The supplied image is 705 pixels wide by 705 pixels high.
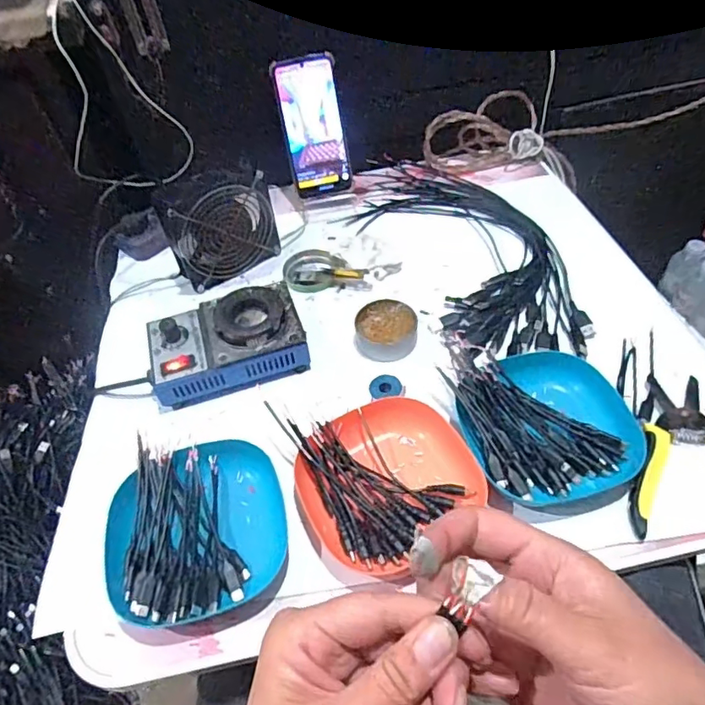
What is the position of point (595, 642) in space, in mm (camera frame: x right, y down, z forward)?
(93, 111, 208)

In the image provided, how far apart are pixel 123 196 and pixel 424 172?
0.397 metres

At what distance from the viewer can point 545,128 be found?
0.781m

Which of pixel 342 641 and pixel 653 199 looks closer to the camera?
pixel 342 641

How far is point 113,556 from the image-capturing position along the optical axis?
0.414 metres

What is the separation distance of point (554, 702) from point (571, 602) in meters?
0.050

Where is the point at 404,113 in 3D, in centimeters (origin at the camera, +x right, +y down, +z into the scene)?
(7.2, -32.9, 74.6)

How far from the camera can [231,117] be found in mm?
683

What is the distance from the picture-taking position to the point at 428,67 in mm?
721

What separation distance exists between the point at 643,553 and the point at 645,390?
15.5cm

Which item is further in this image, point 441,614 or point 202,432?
point 202,432

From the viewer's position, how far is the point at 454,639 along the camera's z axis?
8.34 inches

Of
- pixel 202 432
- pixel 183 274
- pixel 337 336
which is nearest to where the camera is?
pixel 202 432

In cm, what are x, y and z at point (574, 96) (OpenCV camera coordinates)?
(32.8, -37.8, 80.1)

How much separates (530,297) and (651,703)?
1.397ft

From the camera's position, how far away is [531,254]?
620 millimetres

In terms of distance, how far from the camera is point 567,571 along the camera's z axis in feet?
0.769

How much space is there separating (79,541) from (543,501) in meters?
0.379

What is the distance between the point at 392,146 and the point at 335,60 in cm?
13.5

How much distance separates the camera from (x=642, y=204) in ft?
3.427

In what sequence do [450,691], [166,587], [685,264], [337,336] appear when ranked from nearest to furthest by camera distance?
[450,691]
[166,587]
[337,336]
[685,264]

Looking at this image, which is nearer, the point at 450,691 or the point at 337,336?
the point at 450,691

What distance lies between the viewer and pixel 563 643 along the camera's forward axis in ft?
0.676
